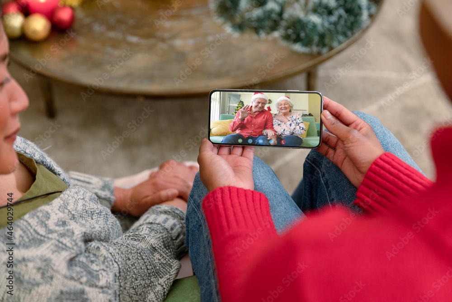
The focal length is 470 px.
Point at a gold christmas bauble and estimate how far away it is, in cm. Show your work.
Pixel: (36, 27)
Edge pixels: (23, 23), (49, 31)
Apparent size = √((49 - 23)² + (31 - 23)²) = 27 px
Physical size ≈ 5.8 cm
Depth = focal length × physical size / apparent size = 470 × 5.8 / 27 = 101.0 cm
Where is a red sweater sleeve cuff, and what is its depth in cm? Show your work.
Pixel: (388, 184)
Edge pixels: (354, 201), (417, 170)
Apparent size = √((417 - 354)² + (201 - 170)²) = 70 px
Physical size ≈ 9.0 cm
Depth = focal length × physical size / apparent size = 470 × 9.0 / 70 = 60.4 cm
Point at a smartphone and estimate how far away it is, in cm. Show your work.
Pixel: (265, 118)
Edge pixels: (209, 116), (321, 121)
Apparent size = √((321 - 209)² + (121 - 116)²) = 112 px
Physical size ≈ 16.1 cm
Depth = focal length × physical size / apparent size = 470 × 16.1 / 112 = 67.6 cm
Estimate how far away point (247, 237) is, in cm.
53.5
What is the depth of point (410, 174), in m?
0.599
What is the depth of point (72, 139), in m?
1.150
